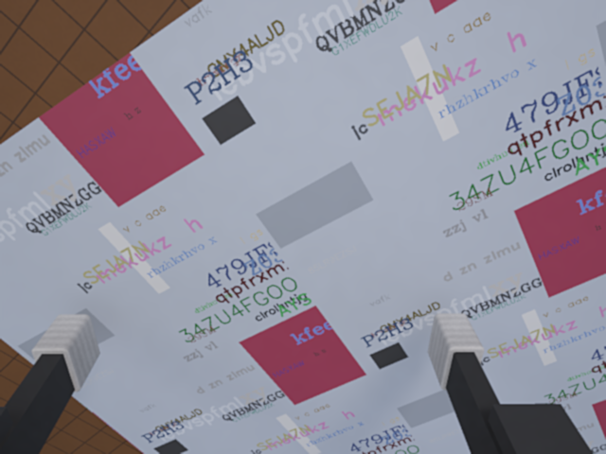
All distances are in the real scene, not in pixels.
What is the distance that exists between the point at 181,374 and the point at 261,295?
1.82 inches

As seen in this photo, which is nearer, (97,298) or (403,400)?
(97,298)

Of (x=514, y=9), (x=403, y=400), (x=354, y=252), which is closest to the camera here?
(x=514, y=9)

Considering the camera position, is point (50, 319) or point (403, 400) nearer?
point (50, 319)

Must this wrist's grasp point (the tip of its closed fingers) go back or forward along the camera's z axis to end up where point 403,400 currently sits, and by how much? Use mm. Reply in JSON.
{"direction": "forward", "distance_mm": 27}

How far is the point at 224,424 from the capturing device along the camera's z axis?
0.170m

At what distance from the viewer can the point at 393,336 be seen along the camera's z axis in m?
0.150

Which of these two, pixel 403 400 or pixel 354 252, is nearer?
pixel 354 252

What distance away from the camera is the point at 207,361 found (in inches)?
6.08

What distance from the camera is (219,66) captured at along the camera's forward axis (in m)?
0.107

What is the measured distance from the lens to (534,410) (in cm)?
9.9

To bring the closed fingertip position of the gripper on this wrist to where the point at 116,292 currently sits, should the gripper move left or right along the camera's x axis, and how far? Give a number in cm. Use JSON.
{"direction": "left", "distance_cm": 4.7}

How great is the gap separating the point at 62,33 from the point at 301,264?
8.7cm

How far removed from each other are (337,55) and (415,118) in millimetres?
26

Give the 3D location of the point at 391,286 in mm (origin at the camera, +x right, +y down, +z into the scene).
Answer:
(28, 19, 140)

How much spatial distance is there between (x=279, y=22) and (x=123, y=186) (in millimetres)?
61

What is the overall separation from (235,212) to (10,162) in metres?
0.062

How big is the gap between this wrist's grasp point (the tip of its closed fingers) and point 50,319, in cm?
7.1

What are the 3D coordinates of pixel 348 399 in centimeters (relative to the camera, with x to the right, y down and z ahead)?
(1.7, 6.5, 16.5)

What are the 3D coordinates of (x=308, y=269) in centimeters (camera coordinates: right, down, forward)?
(0.2, 1.3, 13.6)

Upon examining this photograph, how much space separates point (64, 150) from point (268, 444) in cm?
13.3

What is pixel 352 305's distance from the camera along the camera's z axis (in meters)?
0.144

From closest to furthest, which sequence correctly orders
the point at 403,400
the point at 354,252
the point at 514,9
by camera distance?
the point at 514,9, the point at 354,252, the point at 403,400

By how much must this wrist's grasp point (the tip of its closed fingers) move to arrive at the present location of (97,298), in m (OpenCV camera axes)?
(-0.054, -0.011, 0.001)

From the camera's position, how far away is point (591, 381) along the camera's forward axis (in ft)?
0.533

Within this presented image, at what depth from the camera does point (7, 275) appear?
0.445ft

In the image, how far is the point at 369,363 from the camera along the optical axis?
156 mm
